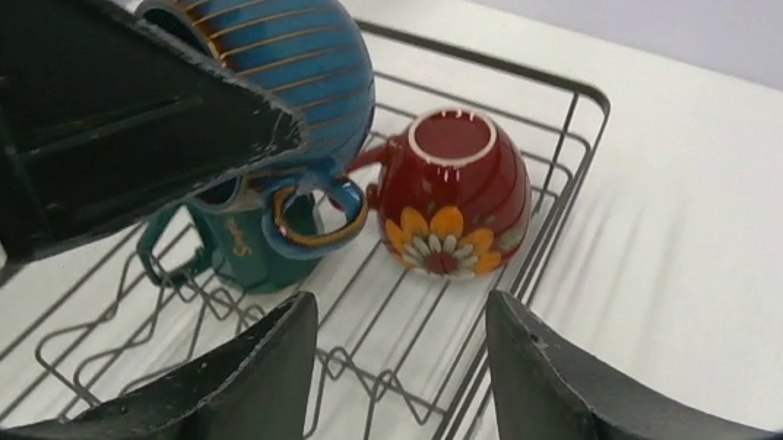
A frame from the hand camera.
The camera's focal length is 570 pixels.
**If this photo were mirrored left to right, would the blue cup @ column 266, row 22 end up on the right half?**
Yes.

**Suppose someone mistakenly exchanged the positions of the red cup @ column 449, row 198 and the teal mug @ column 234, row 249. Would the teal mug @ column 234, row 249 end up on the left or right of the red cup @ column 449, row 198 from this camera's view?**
Right.

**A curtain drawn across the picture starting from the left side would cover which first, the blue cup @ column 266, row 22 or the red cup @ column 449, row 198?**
The blue cup.

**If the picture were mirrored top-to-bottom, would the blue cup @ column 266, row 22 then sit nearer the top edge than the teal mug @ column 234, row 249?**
No.

